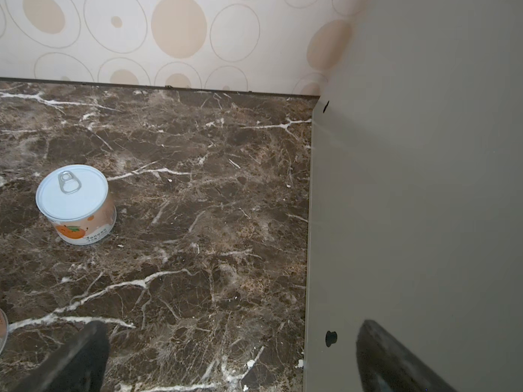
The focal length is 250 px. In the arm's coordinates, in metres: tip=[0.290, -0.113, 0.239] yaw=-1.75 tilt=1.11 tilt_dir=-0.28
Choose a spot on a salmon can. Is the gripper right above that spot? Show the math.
Salmon can: pixel (75, 202)
Where the gripper would land: (186, 375)
Gap right in the picture ~ -0.148 m
Gap up in the picture ~ 0.153 m
Picture right, in the arm's axes = (cos(yaw), sin(yaw)) = (cos(-1.75), sin(-1.75)) = (-0.178, -0.984)
Picture up, in the arm's axes = (-sin(yaw), cos(yaw)) = (0.984, -0.178)
Move = gap right * picture right + gap up * picture up = -0.148 * (-0.178, -0.984) + 0.153 * (0.984, -0.178) = (0.177, 0.118) m
Target = tip + move = (0.290, -0.113) + (0.177, 0.118) = (0.467, 0.005) m
Distance to move = sqrt(0.177**2 + 0.118**2) = 0.213 m
Lined up (within 0.02 m)? 0.213 >= 0.02, so no
